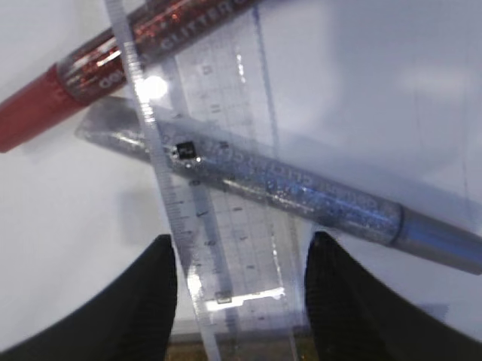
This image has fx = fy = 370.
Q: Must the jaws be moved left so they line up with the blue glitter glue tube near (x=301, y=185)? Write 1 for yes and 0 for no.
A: 0
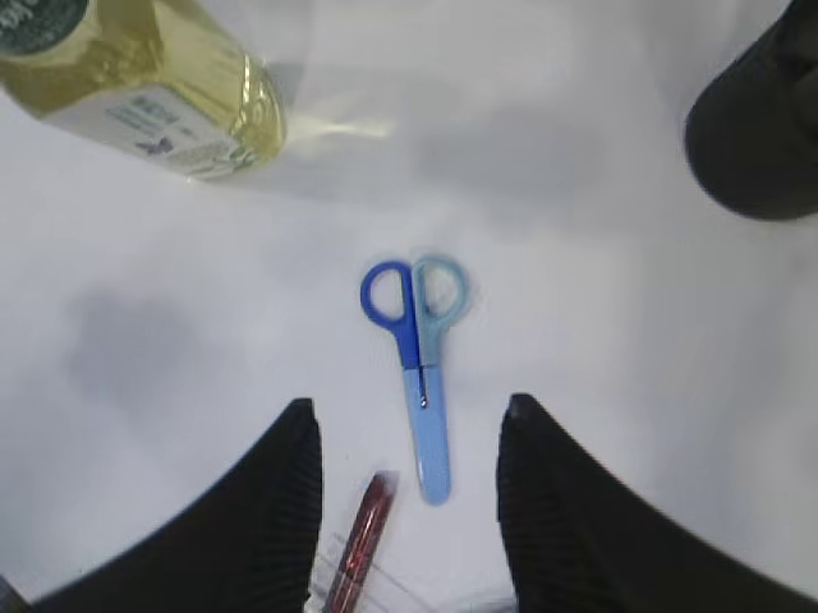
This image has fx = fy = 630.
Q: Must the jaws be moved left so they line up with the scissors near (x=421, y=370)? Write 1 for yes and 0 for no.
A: 0
